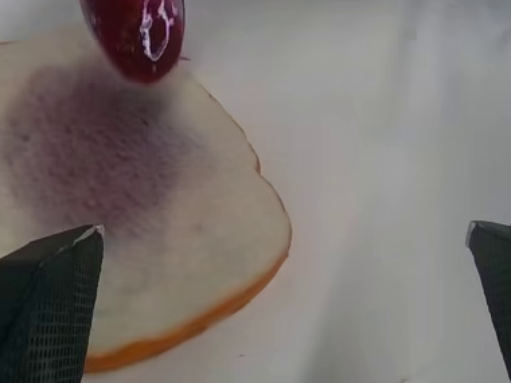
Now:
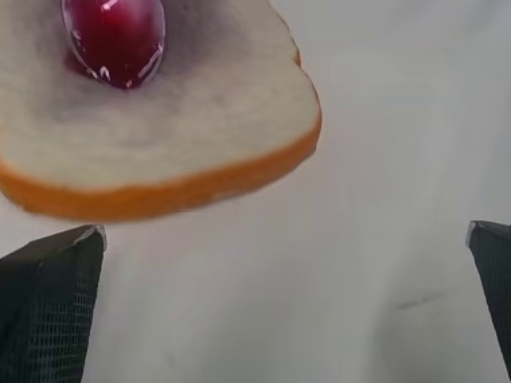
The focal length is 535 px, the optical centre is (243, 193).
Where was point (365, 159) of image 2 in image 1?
[330, 257]
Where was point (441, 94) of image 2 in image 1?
[385, 176]
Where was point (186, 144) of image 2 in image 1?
[178, 283]
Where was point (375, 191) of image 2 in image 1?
[344, 289]
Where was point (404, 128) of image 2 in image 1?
[358, 218]
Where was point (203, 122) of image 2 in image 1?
[188, 256]
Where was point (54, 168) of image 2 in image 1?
hidden
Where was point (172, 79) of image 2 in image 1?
[151, 211]
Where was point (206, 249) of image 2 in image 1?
[208, 378]
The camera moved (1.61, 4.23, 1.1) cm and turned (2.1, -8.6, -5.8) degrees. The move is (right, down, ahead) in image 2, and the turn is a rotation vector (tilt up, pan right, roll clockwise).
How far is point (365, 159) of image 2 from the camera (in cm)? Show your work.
In image 1: (330, 257)
Lens distortion: small
With the camera's turn undone = (330, 257) rotated by (-2.1, 8.6, 5.8) degrees = (407, 293)
Parallax in y = 293 - 159 = 134 px
Pixels from centre = 293 - 193 = 100 px
Depth = (focal length * move down - pixels from centre * move ahead) / parallax = (535 * 4.23 - 100 * 1.1) / 134 = (2263.05 - 110) / 134 = 2153.05 / 134 = 16.1 cm
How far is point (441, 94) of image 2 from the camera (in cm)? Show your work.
In image 1: (385, 176)
Lens distortion: small
With the camera's turn undone = (385, 176) rotated by (-2.1, 8.6, 5.8) degrees = (475, 215)
Parallax in y = 215 - 94 = 121 px
Pixels from centre = 215 - 193 = 22 px
Depth = (focal length * move down - pixels from centre * move ahead) / parallax = (535 * 4.23 - 22 * 1.1) / 121 = (2263.05 - 24.2) / 121 = 2238.85 / 121 = 18.5 cm
